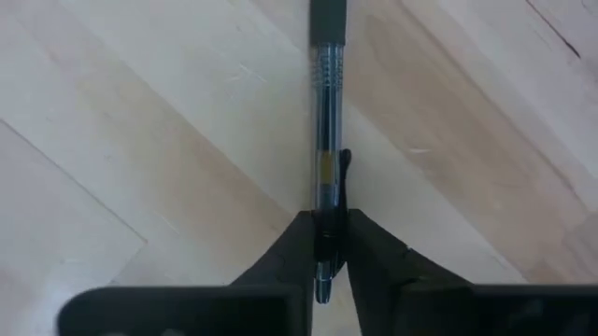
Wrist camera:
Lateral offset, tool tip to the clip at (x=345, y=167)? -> 0.4 cm right
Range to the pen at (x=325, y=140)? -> roughly 9.7 cm
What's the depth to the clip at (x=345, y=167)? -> roughly 10.2 cm
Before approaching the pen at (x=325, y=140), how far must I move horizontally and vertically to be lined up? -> 0.3 cm left / 3.0 cm up
